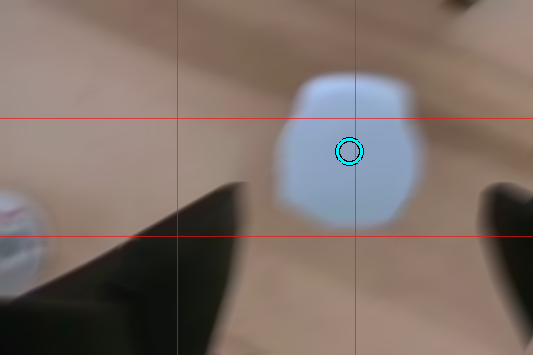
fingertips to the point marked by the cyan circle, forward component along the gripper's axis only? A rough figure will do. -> Around 2 cm to go.
